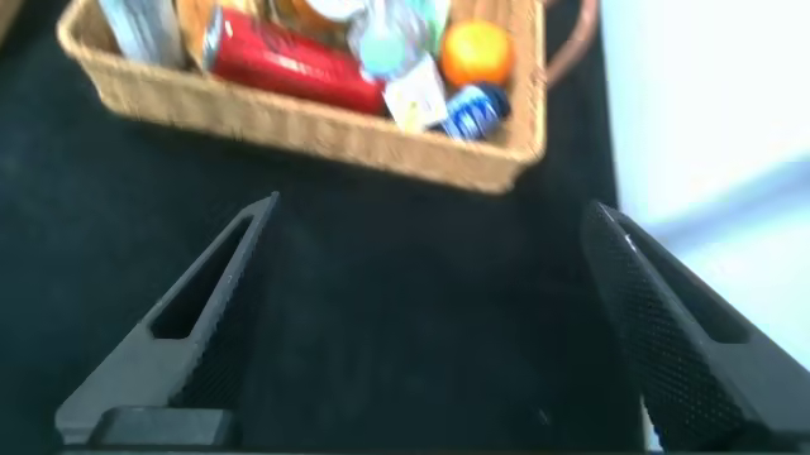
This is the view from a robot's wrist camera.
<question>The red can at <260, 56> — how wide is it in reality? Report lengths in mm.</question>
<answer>46 millimetres</answer>
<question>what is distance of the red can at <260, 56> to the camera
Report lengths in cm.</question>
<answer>30.6 centimetres</answer>
